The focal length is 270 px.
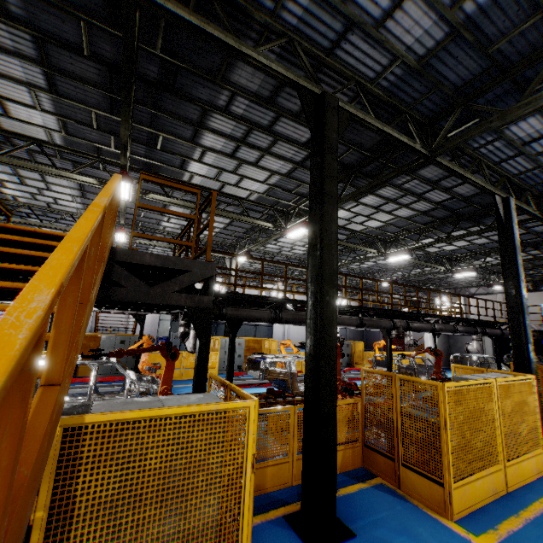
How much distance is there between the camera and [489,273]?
25.7 metres

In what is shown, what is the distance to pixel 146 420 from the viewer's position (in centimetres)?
284

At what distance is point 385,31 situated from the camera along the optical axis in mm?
5613

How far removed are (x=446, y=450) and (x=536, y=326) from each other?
2057 cm

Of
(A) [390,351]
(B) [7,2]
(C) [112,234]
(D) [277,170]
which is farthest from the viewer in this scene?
(A) [390,351]

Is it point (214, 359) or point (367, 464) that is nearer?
point (367, 464)

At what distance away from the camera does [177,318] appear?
484 inches

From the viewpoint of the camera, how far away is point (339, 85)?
6921 mm

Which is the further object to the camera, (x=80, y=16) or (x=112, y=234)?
(x=80, y=16)

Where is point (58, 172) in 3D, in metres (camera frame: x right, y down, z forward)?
(-7.61, -3.55, 9.77)

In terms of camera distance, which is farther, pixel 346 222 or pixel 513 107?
pixel 346 222

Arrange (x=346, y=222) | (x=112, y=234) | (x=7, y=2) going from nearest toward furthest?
(x=112, y=234), (x=7, y=2), (x=346, y=222)

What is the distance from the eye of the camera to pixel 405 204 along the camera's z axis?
43.0 feet

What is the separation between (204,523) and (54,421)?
8.00 ft

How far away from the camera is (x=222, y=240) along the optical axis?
20.3 metres

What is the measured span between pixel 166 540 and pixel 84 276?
2.77 meters

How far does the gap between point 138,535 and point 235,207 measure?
1322 cm

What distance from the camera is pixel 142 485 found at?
2.65 m

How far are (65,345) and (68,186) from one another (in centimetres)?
1497

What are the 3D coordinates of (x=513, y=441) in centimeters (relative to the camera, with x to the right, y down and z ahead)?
(543, 382, 612)

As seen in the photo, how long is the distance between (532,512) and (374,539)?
3.37 meters

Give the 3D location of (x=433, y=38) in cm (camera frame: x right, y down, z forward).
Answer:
(337, -485, 571)

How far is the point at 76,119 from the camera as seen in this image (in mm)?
8607
